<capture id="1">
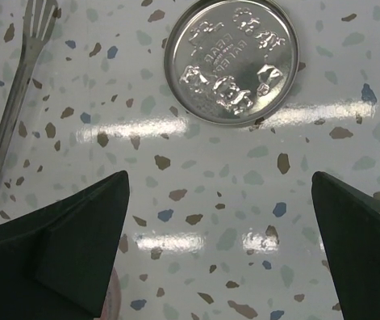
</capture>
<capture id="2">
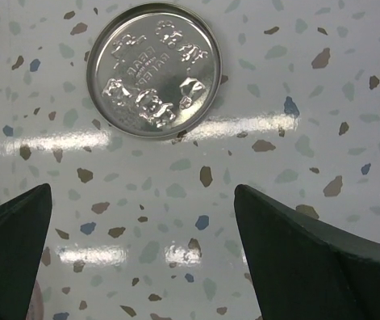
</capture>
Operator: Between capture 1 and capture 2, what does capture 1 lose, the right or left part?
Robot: right
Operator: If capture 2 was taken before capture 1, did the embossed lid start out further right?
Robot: no
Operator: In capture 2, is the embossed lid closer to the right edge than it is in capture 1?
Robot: no
